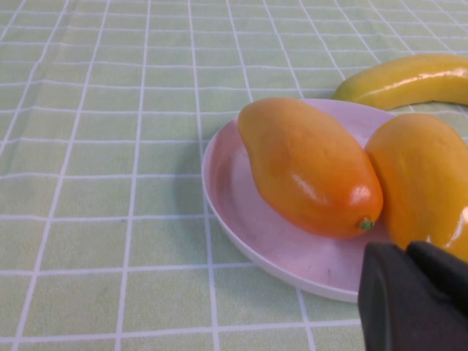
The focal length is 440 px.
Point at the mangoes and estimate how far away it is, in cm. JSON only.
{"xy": [307, 172], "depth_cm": 23.9}
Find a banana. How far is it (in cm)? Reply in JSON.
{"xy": [409, 77], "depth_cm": 38.8}
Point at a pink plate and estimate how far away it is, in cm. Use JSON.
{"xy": [241, 212], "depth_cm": 29.1}
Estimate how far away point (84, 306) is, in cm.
23.6
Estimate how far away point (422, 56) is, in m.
0.409
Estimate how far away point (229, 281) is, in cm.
25.3
